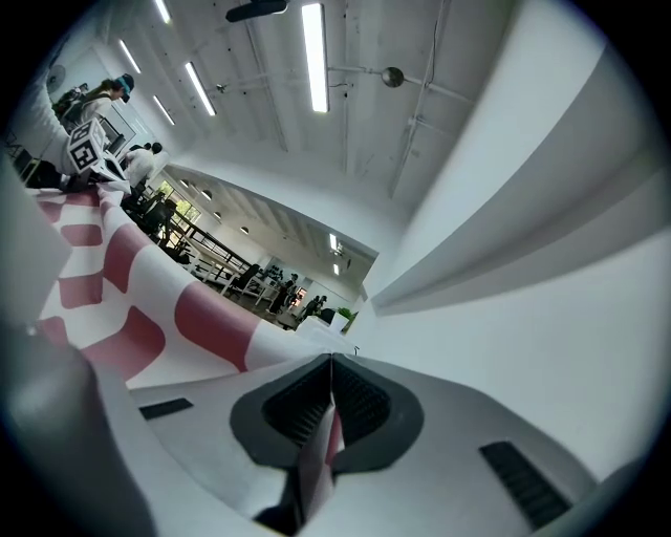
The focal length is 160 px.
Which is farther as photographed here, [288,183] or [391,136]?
[288,183]

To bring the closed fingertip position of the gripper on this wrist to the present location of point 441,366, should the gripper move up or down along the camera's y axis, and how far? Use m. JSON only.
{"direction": "down", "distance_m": 0.217}

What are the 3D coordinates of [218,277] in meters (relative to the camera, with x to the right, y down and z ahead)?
(-3.202, 0.060, 3.787)

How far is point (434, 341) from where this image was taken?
0.490m

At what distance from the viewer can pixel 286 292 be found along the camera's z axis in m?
4.651

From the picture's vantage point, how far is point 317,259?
4.824m

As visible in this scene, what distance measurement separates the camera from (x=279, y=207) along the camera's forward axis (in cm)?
252.3

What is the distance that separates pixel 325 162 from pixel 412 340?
3164mm

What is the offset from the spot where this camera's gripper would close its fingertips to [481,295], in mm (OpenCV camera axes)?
(443, 7, 262)

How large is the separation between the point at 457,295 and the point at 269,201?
9.528ft

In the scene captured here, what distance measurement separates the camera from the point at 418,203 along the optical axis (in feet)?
6.346

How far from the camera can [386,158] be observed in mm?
1930

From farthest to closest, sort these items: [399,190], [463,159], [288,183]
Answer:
[288,183] > [399,190] > [463,159]

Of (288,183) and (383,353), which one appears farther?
(288,183)

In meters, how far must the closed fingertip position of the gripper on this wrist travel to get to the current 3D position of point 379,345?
1.103

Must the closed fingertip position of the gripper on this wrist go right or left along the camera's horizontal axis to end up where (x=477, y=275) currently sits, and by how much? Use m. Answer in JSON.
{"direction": "right", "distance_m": 0.488}

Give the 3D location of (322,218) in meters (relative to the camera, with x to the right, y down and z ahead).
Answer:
(-0.186, -0.838, 2.263)

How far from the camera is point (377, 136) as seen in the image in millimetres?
1680

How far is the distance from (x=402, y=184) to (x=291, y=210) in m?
1.721

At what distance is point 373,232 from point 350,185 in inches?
38.56

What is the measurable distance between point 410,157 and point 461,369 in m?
2.183

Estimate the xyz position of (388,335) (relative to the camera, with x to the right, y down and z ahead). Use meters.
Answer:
(0.366, 0.410, 1.014)

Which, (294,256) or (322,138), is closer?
(322,138)

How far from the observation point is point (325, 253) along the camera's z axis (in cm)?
477.7

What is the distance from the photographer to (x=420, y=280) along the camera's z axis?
796 millimetres

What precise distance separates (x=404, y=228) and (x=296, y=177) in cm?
204.5

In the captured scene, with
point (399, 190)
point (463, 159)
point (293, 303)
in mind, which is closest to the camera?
point (463, 159)
